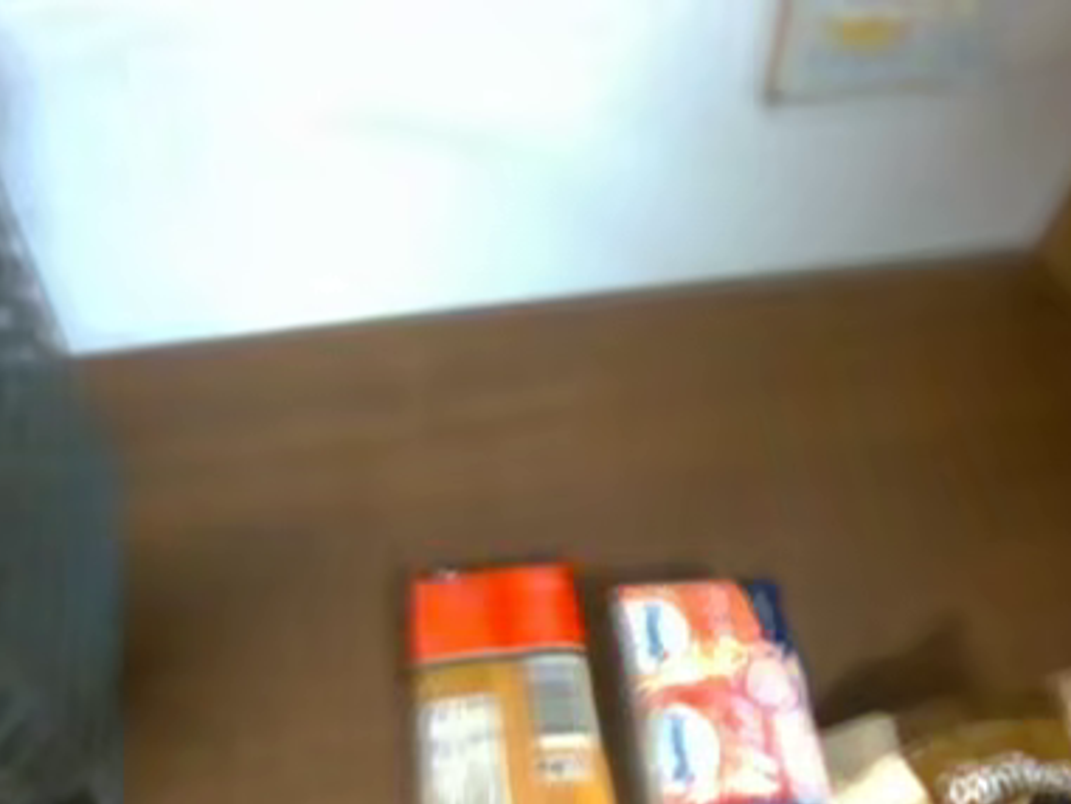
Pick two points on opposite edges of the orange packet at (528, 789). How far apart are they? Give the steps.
Physical size ~ 8.4 cm
Endpoints: (416, 794), (610, 786)
Size in pixels = sqrt((610 - 416)**2 + (794 - 786)**2) = 194 px
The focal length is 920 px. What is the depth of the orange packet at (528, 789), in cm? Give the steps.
Distance from the camera = focal length * physical size / size in pixels = 920 * 8.4 / 194 = 39.8 cm
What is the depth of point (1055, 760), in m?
0.371
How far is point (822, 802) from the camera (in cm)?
36.0
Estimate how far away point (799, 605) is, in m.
0.481
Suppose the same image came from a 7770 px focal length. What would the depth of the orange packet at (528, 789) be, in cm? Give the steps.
Distance from the camera = focal length * physical size / size in pixels = 7770 * 8.4 / 194 = 336.4 cm
